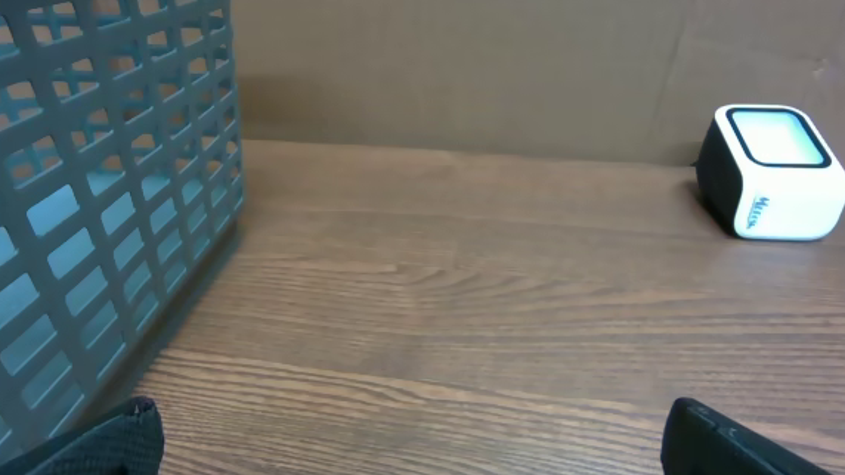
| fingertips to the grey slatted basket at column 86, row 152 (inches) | 8.3 |
